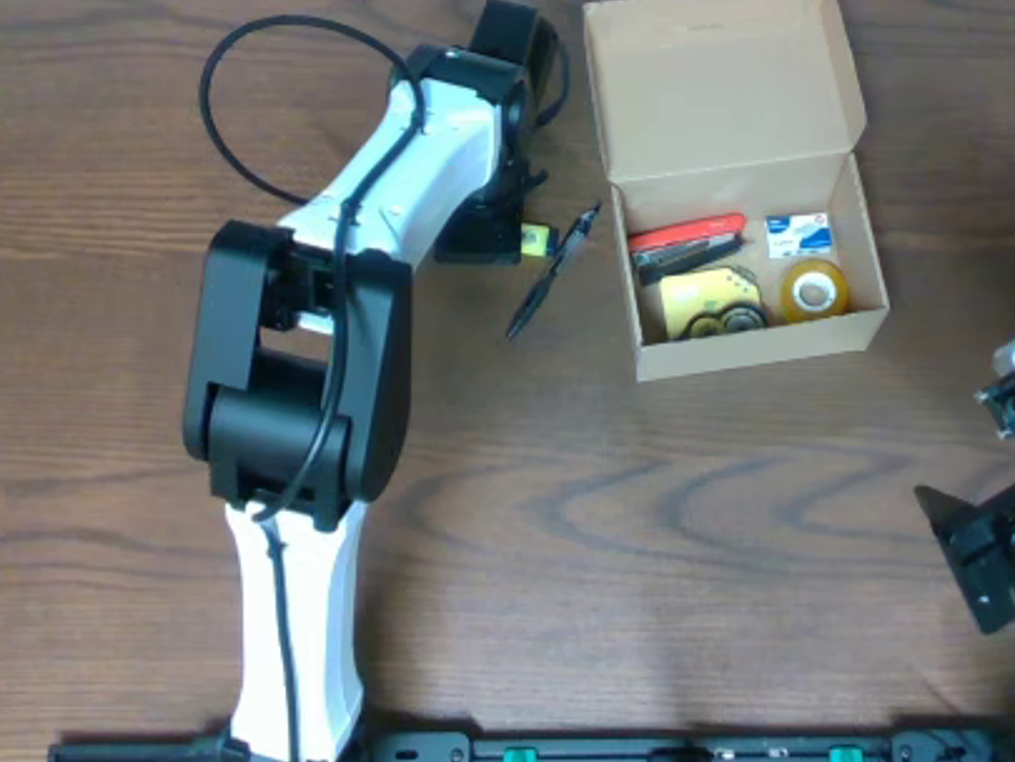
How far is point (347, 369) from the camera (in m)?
0.529
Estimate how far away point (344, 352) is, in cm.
52.8
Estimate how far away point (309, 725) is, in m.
0.651
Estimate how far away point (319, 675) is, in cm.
63.8
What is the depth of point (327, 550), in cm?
58.1
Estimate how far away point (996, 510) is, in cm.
50.1
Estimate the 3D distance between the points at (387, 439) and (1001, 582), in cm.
30.0
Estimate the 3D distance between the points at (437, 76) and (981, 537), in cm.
40.7
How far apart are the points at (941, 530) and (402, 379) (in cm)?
26.8
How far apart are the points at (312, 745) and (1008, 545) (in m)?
0.412
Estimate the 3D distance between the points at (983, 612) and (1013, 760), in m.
0.238
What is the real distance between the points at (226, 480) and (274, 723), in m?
0.178
